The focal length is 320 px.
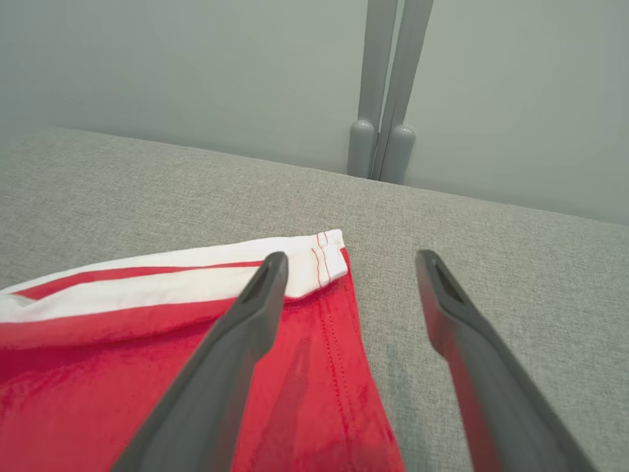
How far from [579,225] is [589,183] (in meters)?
0.345

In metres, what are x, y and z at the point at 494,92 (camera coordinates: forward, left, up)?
(0.428, -0.251, 0.201)

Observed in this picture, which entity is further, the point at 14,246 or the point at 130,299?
the point at 14,246

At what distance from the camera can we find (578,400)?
166mm

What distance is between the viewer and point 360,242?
23.2 cm

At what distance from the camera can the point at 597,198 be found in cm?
51.0

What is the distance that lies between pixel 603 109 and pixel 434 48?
248 mm

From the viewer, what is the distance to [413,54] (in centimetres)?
42.2

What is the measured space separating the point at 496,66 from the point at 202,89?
45.0 centimetres

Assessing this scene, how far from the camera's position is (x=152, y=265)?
196mm

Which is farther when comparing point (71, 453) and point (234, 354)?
point (71, 453)

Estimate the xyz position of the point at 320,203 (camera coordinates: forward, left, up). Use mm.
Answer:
(258, -5, 26)

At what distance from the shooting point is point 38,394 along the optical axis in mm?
153

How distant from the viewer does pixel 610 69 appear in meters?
0.361

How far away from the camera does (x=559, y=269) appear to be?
0.718 feet

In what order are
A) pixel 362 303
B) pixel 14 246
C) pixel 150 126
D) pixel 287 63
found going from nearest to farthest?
pixel 362 303 < pixel 14 246 < pixel 287 63 < pixel 150 126

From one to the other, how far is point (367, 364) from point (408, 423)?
35 millimetres

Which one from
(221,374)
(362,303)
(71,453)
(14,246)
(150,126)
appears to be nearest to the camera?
(221,374)

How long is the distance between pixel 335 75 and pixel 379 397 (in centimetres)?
44.2

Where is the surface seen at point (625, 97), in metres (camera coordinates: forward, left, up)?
(0.379, -0.408, 0.183)

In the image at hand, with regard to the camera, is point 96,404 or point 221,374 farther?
point 96,404

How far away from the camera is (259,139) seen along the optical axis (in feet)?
1.982

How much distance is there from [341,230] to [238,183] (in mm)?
98
